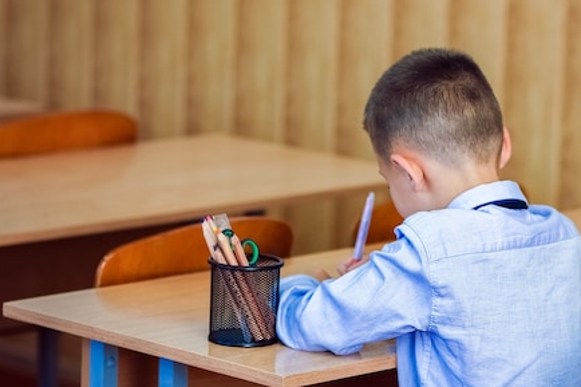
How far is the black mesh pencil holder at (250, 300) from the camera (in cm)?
322.5
